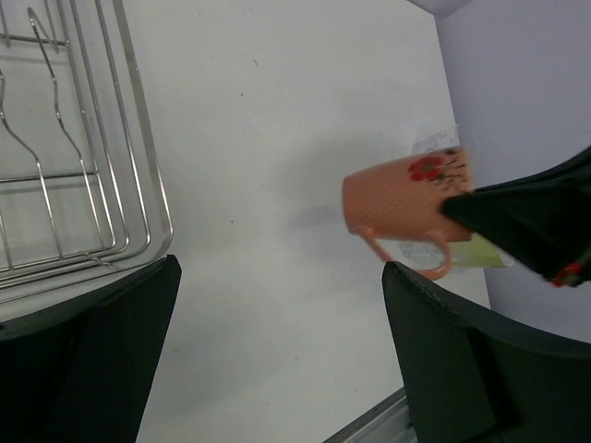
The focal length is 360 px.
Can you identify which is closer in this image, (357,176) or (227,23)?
(357,176)

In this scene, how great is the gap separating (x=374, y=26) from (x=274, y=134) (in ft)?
1.134

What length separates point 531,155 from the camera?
28.88 inches

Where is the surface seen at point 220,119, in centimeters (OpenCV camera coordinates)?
(-8.3, -11.8, 40.8)

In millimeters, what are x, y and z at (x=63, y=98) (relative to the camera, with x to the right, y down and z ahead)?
(-200, -109, 309)

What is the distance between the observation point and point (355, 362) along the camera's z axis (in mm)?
490

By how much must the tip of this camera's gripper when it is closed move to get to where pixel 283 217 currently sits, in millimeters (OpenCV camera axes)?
(-7, -26, 298)

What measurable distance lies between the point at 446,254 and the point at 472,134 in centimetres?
63.6

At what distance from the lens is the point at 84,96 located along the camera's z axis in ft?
1.051

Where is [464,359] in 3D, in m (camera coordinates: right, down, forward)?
(0.037, 0.030, 0.078)

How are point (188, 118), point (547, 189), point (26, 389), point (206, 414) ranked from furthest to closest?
1. point (188, 118)
2. point (206, 414)
3. point (547, 189)
4. point (26, 389)

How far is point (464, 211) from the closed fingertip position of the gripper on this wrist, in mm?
184

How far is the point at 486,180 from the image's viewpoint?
805 millimetres

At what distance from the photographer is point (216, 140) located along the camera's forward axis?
1.316 feet

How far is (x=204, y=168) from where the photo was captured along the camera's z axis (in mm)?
387

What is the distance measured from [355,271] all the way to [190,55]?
346 millimetres

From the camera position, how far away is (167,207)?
35.4 cm

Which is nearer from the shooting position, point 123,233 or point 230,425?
point 123,233

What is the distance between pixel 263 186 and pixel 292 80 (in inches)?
6.47

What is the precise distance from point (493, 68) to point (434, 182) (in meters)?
0.652

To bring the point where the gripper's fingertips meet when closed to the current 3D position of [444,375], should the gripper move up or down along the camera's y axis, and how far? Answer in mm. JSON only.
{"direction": "down", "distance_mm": 20}

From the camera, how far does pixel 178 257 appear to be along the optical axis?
355 mm

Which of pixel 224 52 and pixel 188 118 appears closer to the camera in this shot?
pixel 188 118

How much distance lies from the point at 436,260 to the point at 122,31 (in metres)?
0.581

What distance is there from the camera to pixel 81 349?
8.4 cm

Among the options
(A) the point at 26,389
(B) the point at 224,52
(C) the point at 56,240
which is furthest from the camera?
(B) the point at 224,52

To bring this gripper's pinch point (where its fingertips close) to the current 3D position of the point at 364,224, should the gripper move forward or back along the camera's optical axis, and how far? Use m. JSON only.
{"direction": "forward", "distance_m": 0.167}
